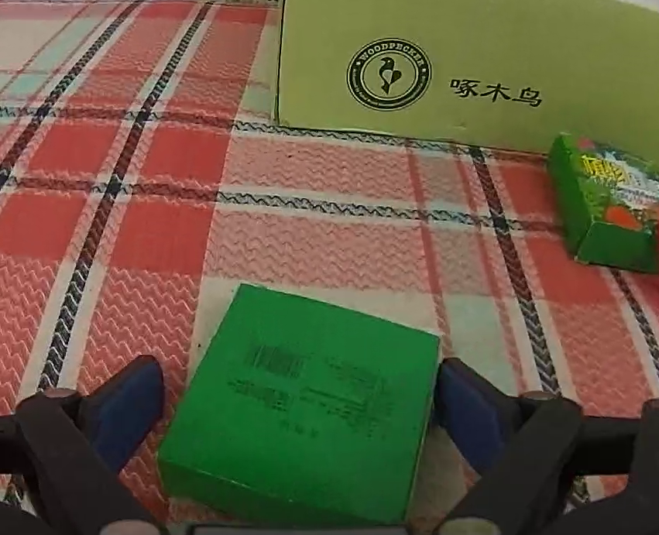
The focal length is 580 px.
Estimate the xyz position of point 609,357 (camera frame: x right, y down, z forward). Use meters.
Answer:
(0.098, 0.033, 0.184)

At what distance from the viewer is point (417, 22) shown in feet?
0.707

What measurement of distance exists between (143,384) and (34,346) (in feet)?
0.193

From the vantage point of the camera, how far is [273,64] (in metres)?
0.295

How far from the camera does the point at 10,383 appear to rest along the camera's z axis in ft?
0.488

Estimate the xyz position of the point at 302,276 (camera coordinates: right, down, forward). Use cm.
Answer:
(-0.9, 0.3, 19.4)

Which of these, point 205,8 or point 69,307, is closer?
point 69,307

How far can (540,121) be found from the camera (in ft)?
0.833

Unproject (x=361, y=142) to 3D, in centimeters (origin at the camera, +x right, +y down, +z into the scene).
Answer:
(1.4, -5.5, 25.1)

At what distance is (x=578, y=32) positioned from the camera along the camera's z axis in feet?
0.713

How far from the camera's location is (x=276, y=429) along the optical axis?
12.7cm

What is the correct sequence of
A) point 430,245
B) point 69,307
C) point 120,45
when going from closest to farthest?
point 69,307 < point 430,245 < point 120,45

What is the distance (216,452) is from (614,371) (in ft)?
0.447

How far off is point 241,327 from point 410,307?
6.6 centimetres

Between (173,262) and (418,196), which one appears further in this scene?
(418,196)

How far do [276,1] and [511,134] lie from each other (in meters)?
0.218

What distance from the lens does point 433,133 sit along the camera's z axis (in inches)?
10.15

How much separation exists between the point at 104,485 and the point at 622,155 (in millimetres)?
258

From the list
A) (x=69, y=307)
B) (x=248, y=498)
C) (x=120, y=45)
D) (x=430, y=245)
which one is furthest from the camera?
(x=120, y=45)

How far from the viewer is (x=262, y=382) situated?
13.5 centimetres

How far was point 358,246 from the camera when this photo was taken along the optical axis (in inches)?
8.17

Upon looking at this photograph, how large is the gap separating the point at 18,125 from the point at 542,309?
236mm

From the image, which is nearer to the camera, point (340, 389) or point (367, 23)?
point (340, 389)
